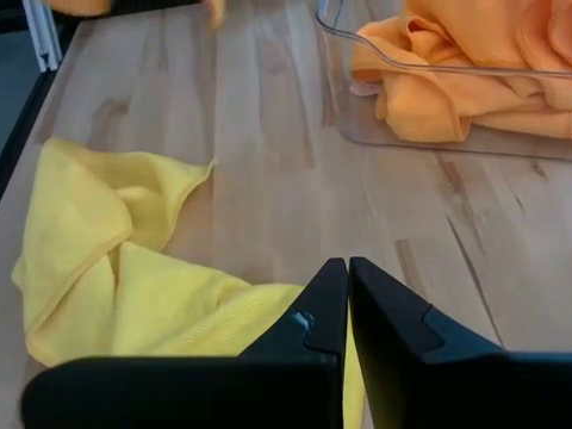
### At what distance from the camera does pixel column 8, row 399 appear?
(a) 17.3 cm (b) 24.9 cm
(b)

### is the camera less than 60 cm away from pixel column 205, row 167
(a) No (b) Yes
(b)

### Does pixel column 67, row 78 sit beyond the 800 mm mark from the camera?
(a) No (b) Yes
(a)

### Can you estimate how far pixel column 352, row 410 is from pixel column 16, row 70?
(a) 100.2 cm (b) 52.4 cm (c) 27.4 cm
(b)

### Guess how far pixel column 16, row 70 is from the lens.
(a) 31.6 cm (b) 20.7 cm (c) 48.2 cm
(c)

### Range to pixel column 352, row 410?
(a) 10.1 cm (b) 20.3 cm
(b)

